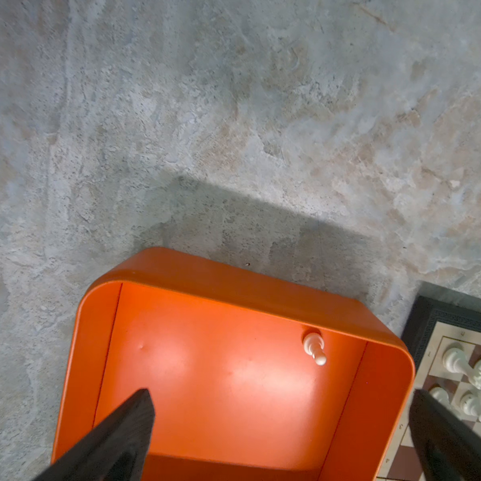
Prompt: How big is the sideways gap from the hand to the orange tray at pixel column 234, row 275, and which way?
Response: left 28 mm

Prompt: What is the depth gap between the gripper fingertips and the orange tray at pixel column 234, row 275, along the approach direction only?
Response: 87 mm

